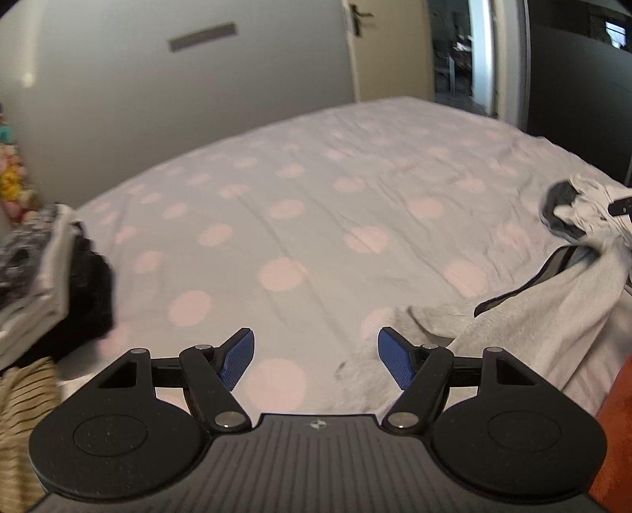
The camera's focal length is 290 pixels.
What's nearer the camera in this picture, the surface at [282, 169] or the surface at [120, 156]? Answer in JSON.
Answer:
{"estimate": "surface at [282, 169]"}
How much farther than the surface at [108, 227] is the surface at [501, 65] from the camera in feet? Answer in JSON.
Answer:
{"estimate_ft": 2.5}
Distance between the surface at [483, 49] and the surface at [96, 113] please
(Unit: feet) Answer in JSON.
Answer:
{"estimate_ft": 12.0}
